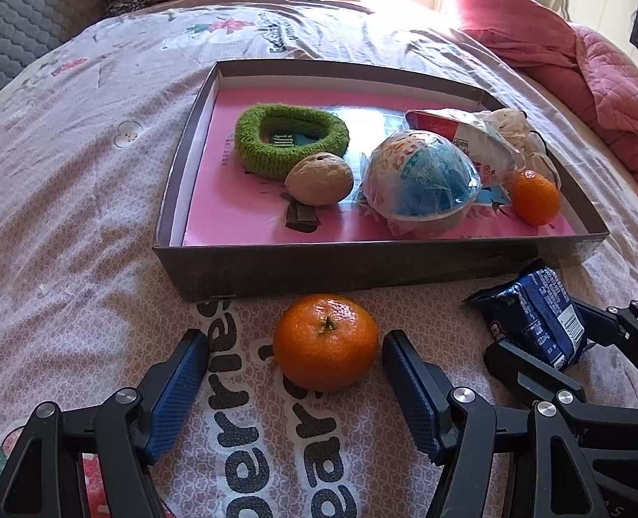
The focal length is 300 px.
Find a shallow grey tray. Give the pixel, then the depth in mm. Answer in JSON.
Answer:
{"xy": [352, 266], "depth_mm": 126}

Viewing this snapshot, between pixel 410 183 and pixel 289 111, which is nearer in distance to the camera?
pixel 410 183

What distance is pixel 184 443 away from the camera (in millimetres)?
89

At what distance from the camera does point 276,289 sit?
13.0 cm

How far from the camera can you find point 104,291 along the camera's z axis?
4.82 inches

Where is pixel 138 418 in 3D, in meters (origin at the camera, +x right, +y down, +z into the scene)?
(-0.047, 0.043, 0.063)

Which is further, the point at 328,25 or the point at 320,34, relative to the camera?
the point at 328,25

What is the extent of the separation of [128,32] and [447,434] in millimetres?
694

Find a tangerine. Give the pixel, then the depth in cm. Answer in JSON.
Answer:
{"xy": [326, 342], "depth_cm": 10.0}

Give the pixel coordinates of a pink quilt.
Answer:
[599,79]

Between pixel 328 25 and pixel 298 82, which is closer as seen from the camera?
pixel 298 82

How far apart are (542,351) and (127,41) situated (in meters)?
0.632

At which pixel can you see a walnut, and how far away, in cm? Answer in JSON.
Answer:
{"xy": [319, 179], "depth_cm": 14.8}

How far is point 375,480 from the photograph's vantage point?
9.0cm

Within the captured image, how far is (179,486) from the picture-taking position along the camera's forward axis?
78mm

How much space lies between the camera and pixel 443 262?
0.441ft

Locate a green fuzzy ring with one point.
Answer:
(253,138)

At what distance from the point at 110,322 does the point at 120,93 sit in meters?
0.257

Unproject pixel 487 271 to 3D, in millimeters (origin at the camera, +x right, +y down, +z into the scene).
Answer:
(93, 7, 150)

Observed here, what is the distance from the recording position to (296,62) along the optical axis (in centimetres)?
24.8

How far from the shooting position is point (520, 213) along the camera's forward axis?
0.183 metres

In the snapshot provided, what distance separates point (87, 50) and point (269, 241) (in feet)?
1.816
